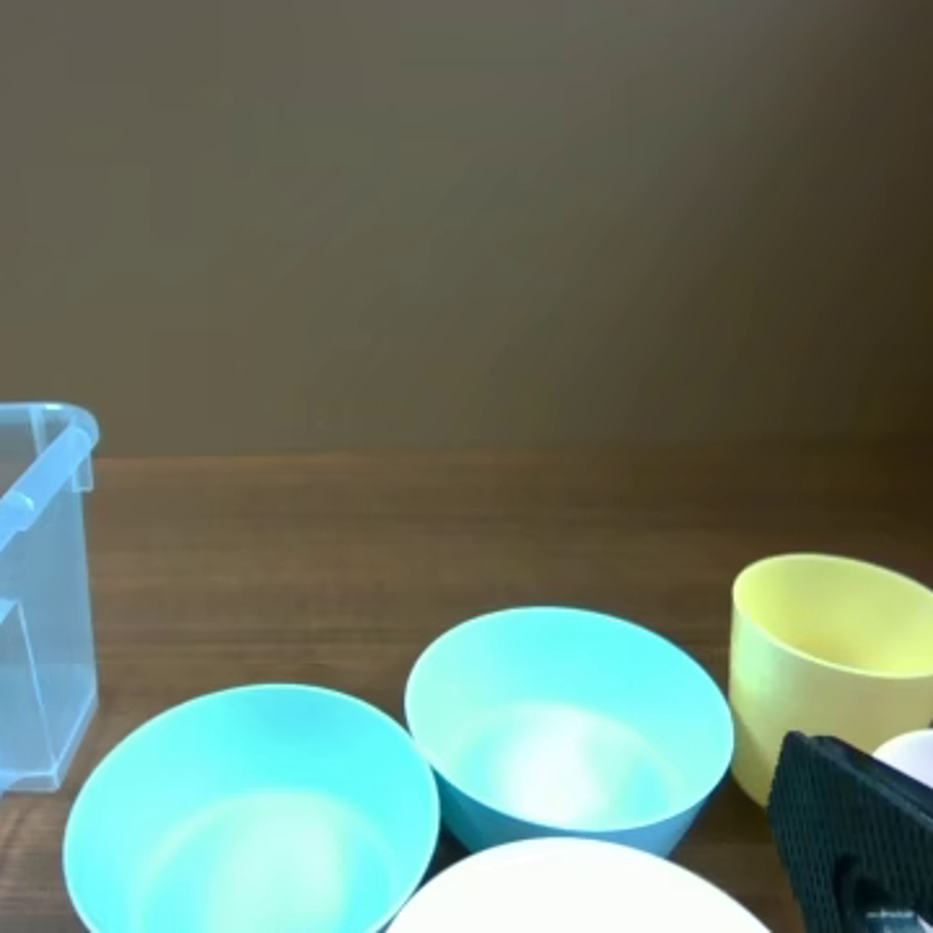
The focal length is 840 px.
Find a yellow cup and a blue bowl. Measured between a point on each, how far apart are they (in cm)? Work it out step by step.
Yellow cup: at (851, 636), depth ≈ 33.7 cm
Blue bowl: at (252, 825), depth ≈ 31.7 cm
Difference across the image ≈ 24.7 cm
Depth difference = 33.7 - 31.7 = 2.0 cm
Total distance = √(difference across the image² + depth difference²) = √(24.7² + 2.0²) = 24.8 cm
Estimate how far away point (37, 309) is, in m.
0.583
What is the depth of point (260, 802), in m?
0.324
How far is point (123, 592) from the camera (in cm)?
47.0
